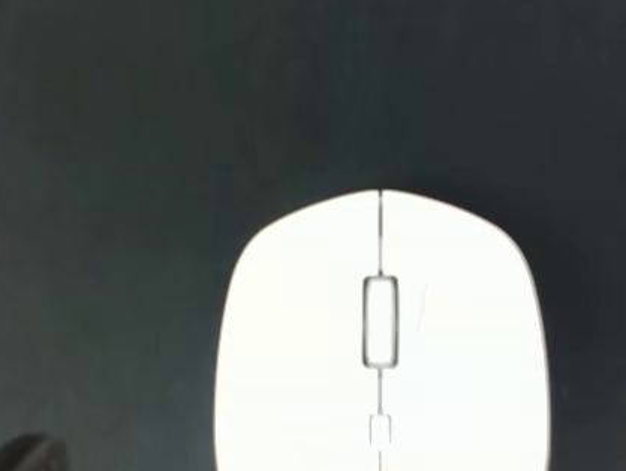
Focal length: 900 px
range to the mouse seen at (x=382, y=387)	15.7 cm
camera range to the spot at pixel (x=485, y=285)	15.5 cm
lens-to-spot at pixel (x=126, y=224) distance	17.3 cm
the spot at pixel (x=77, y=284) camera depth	17.5 cm
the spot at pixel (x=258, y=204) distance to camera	17.1 cm
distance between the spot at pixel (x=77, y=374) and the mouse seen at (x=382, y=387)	6.2 cm
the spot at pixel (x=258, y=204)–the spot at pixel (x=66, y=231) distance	3.7 cm
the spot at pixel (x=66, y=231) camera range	17.4 cm
